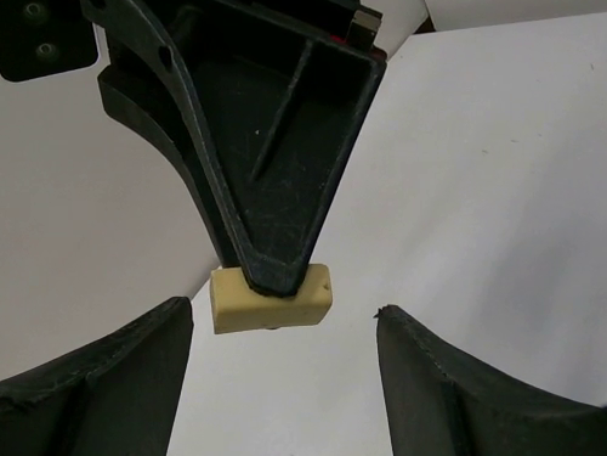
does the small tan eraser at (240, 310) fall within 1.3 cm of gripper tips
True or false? False.
